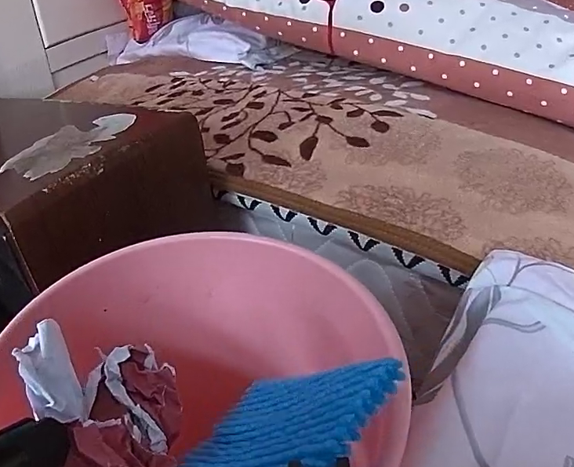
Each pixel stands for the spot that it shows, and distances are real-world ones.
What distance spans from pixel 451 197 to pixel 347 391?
267 millimetres

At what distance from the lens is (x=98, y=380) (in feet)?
0.585

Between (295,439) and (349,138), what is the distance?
1.173 ft

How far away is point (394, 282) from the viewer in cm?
39.6

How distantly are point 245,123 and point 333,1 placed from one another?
0.685ft

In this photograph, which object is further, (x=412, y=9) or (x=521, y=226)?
(x=412, y=9)

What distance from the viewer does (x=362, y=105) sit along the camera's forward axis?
0.507 m

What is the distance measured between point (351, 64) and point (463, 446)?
574mm

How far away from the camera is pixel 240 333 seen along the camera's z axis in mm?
315

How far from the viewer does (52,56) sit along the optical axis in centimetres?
78.8

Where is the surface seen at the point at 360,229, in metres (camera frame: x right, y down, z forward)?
(0.057, -0.004, 0.381)

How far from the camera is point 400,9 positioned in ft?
1.716

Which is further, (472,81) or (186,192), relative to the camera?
(472,81)

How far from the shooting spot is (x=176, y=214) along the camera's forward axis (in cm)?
40.8

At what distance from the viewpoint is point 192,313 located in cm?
31.5

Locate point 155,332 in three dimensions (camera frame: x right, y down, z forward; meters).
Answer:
(-0.089, 0.064, 0.314)

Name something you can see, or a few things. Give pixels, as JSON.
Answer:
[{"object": "blue foam net", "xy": [299, 424]}]

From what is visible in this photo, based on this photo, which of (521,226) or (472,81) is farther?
(472,81)
